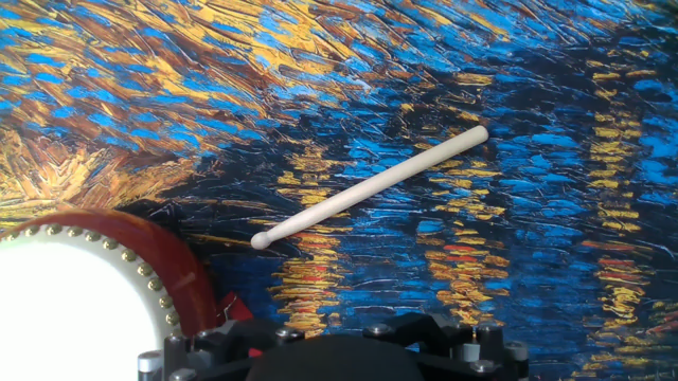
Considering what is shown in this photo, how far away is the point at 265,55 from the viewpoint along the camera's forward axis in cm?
41.9

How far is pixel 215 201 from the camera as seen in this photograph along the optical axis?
0.417 metres

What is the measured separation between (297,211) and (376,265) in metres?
0.084

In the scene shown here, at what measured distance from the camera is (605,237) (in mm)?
424

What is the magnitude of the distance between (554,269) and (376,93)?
8.67 inches

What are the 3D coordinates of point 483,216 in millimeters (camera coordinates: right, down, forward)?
(125, 27, 422)

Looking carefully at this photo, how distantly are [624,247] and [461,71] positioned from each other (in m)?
0.212

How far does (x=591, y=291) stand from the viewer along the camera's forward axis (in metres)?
0.423

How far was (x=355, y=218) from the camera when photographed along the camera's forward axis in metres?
0.420

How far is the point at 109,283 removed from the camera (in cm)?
29.9

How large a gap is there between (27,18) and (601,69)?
0.504 meters

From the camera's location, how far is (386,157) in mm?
422

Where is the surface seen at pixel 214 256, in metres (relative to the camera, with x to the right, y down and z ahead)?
(-0.111, 0.062, 0.417)

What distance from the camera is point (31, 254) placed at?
0.976 feet

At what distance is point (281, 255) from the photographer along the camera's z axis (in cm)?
41.8

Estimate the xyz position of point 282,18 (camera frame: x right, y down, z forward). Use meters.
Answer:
(-0.052, -0.146, 0.420)

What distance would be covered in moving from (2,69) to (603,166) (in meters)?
0.532

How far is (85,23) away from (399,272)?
0.348 metres
